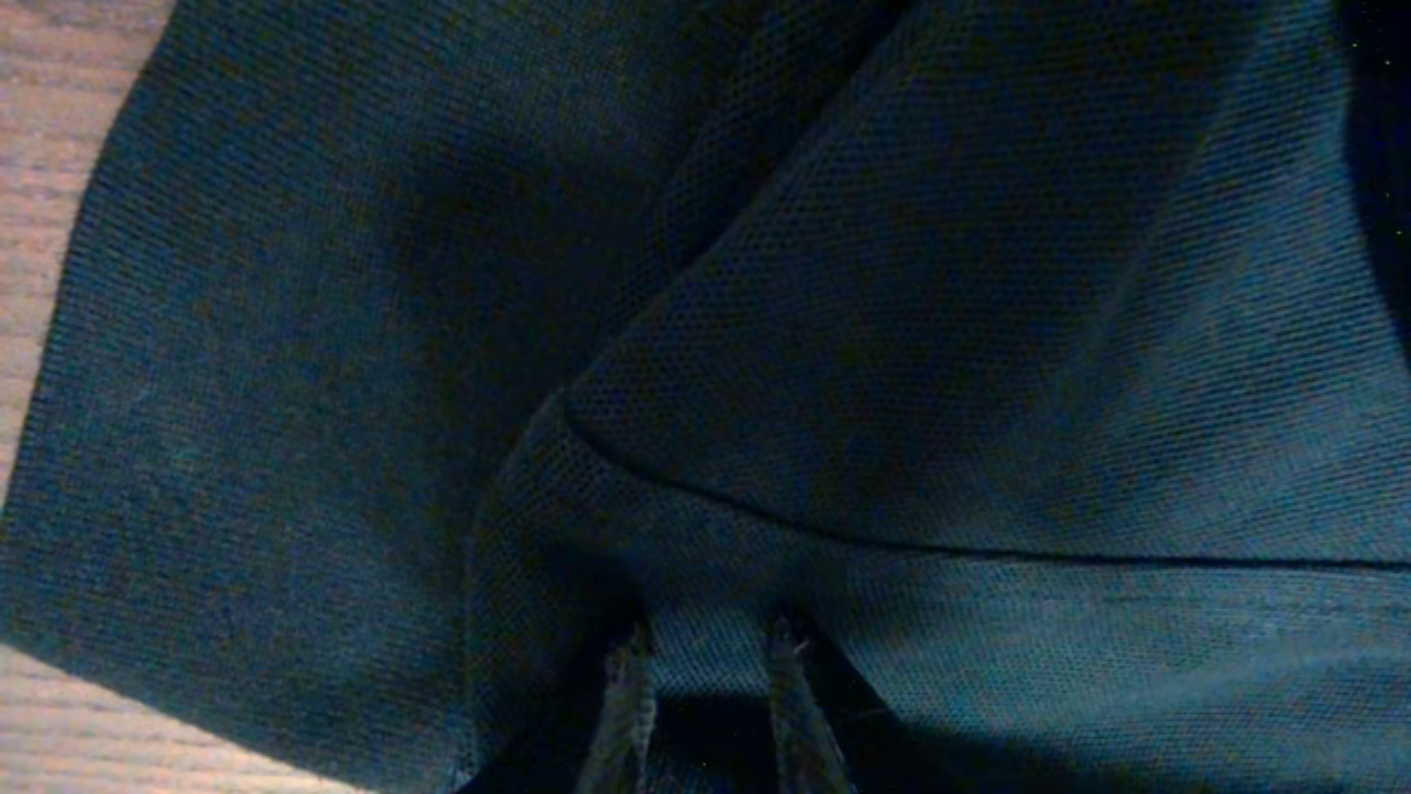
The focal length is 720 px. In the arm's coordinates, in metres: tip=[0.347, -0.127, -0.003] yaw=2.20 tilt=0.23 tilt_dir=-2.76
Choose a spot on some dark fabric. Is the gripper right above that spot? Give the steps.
Dark fabric: pixel (697, 309)
Going straight down, the gripper lands at: (702, 645)
Offset right in the picture ≈ -0.001 m
Offset up in the picture ≈ 0.045 m
Picture right, in the arm's axes = (cos(yaw), sin(yaw)) = (cos(2.20), sin(2.20)) = (-0.589, 0.808)
Picture up, in the arm's axes = (-sin(yaw), cos(yaw)) = (-0.808, -0.589)
Move = offset right * picture right + offset up * picture up = -0.001 * (-0.589, 0.808) + 0.045 * (-0.808, -0.589) = (-0.036, -0.027) m
Goal = tip + move = (0.347, -0.127) + (-0.036, -0.027) = (0.311, -0.154) m
Length of the move = sqrt((-0.036)^2 + (-0.027)^2) = 0.045 m
Lined up (within 0.02 m)? 0.045 >= 0.02, so no
